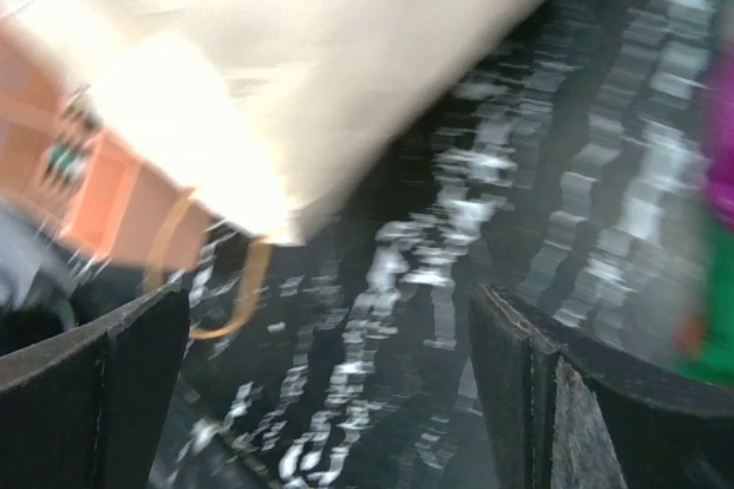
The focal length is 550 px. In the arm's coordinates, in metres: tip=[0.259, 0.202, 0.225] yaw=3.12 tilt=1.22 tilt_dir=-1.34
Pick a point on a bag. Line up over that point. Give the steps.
Bag: pixel (256, 39)
Where the gripper would land: (533, 336)
Gap right in the picture ≈ -0.035 m
Gap up in the picture ≈ 0.094 m
Picture right, in the arm's axes = (cos(yaw), sin(yaw)) = (cos(3.12), sin(3.12)) = (-1.000, 0.022)
Picture up, in the arm's axes = (-sin(yaw), cos(yaw)) = (-0.022, -1.000)
Move = gap right × picture right + gap up × picture up = -0.035 × (-1.000, 0.022) + 0.094 × (-0.022, -1.000) = (0.033, -0.095) m
Goal = tip + move = (0.259, 0.202) + (0.033, -0.095) = (0.292, 0.107) m
Length of the move = √(0.033² + (-0.095)²) = 0.101 m
Lined up before the move (within 0.02 m)? 0.101 ≥ 0.02, so no
